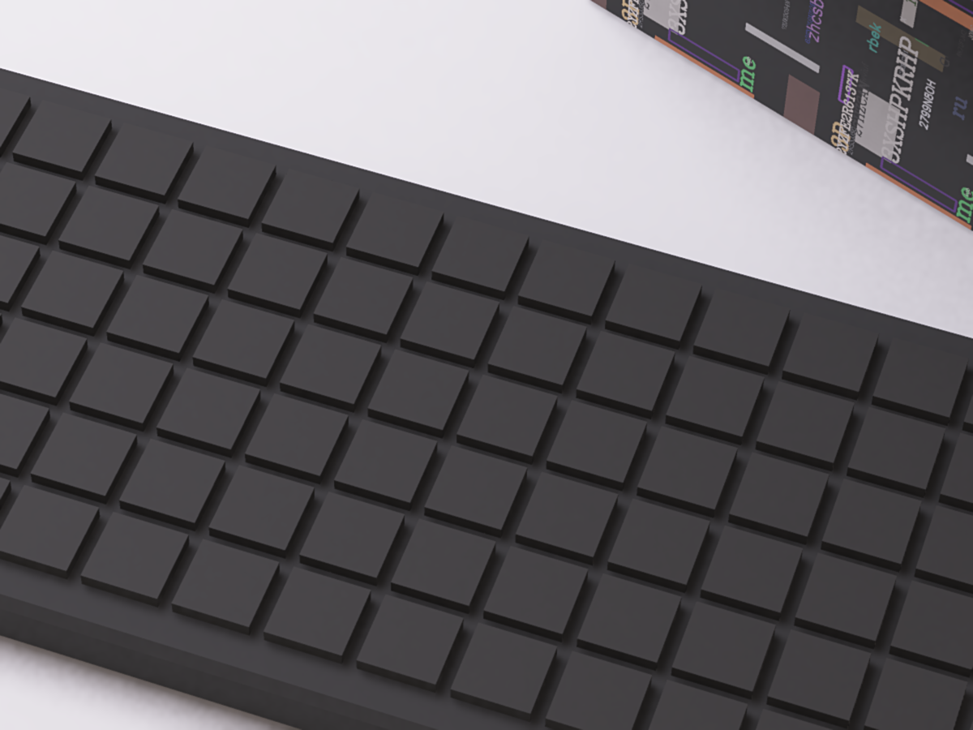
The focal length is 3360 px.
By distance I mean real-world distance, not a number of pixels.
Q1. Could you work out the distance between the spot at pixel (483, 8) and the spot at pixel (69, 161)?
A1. about 11.0cm

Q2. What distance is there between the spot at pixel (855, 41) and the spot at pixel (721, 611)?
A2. about 13.8cm

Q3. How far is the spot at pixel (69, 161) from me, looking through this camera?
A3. about 71.5cm

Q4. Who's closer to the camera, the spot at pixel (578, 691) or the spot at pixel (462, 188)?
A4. the spot at pixel (578, 691)

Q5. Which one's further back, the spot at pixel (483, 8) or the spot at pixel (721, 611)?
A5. the spot at pixel (483, 8)

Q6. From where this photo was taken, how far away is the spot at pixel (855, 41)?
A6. about 71.5cm

